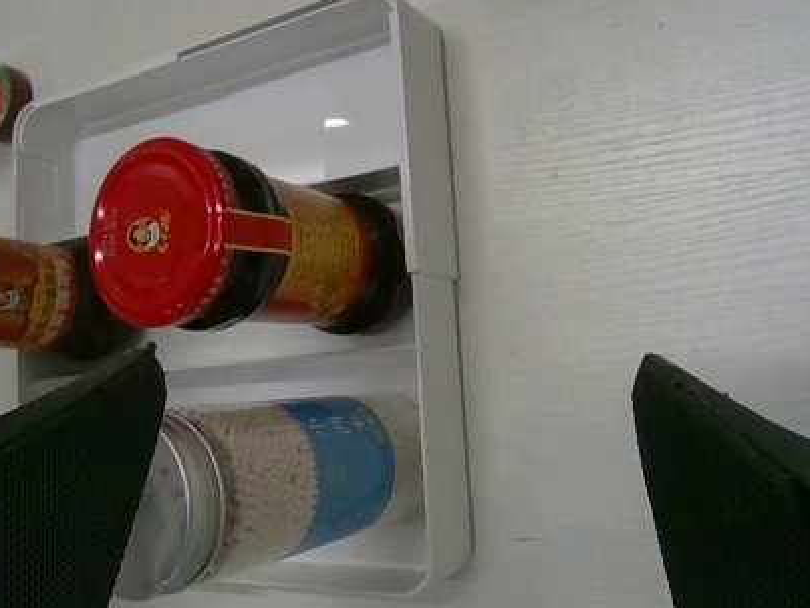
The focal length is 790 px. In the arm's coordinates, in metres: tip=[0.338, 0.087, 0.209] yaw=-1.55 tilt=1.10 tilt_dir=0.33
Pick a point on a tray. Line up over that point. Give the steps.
Tray: pixel (264, 91)
Where the gripper would land: (661, 380)
Error right in the picture ≈ -0.204 m
Error up in the picture ≈ 0.153 m
Picture right, in the arm's axes = (cos(yaw), sin(yaw)) = (cos(-1.55), sin(-1.55)) = (0.021, -1.000)
Picture up, in the arm's axes = (-sin(yaw), cos(yaw)) = (1.000, 0.021)
Move = error right * picture right + error up * picture up = -0.204 * (0.021, -1.000) + 0.153 * (1.000, 0.021) = (0.149, 0.207) m
New position = tip + move = (0.338, 0.087) + (0.149, 0.207) = (0.487, 0.294) m
Length of the move = sqrt(0.149^2 + 0.207^2) = 0.255 m
Lined up already (within 0.02 m)? 0.255 >= 0.02, so no
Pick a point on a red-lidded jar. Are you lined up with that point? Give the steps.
Red-lidded jar: pixel (202, 242)
Where the gripper would land: (661, 380)
Error right in the picture ≈ -0.110 m
Error up in the picture ≈ 0.042 m
Picture right, in the arm's axes = (cos(yaw), sin(yaw)) = (cos(-1.55), sin(-1.55)) = (0.021, -1.000)
Picture up, in the arm's axes = (-sin(yaw), cos(yaw)) = (1.000, 0.021)
Move = error right * picture right + error up * picture up = -0.110 * (0.021, -1.000) + 0.042 * (1.000, 0.021) = (0.040, 0.111) m
New position = tip + move = (0.338, 0.087) + (0.040, 0.111) = (0.378, 0.198) m
Length of the move = sqrt(0.040^2 + 0.111^2) = 0.118 m
Lined up (within 0.02 m)? 0.118 >= 0.02, so no
